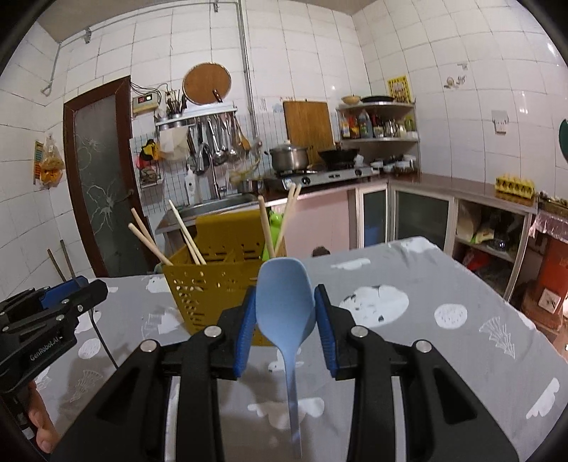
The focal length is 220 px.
Kindly provide the distance between the surface at [316, 418] and the surface at [142, 272].
Options: 113 centimetres | 176 centimetres | 275 centimetres
176 centimetres
please estimate depth for the surface at [316, 418]
Options: 16 centimetres | 33 centimetres | 69 centimetres | 7 centimetres
16 centimetres
For the log: distance between the surface at [227, 71] and the surface at [242, 381]?
Options: 180 centimetres | 118 centimetres
180 centimetres
Find how much deeper the surface at [387, 229] is than the surface at [163, 231] in this image.
Options: 238 centimetres | 61 centimetres | 121 centimetres | 31 centimetres
61 centimetres
Tell me: the surface at [338, 318] or the surface at [242, 381], which is nearer the camera?
Options: the surface at [338, 318] | the surface at [242, 381]
the surface at [338, 318]
